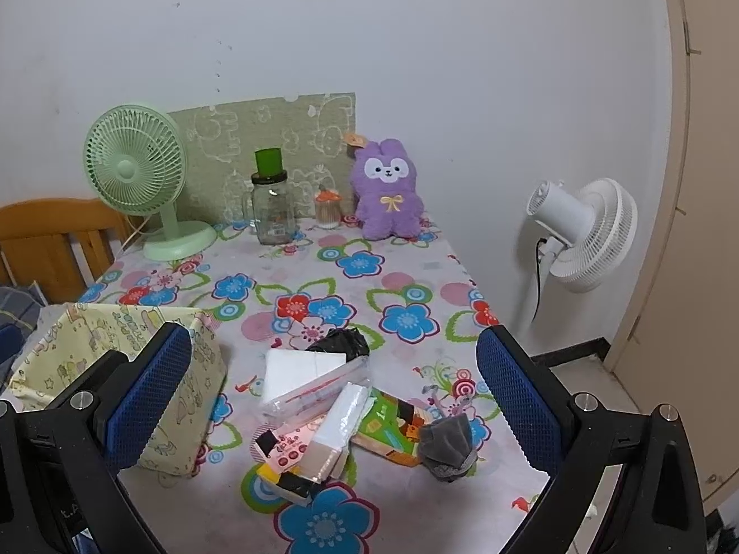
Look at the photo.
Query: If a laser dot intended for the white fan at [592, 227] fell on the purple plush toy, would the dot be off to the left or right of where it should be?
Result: Left.
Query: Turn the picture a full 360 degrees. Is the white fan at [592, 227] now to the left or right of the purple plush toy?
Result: Right.
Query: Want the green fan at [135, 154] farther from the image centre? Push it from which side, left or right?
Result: Right.
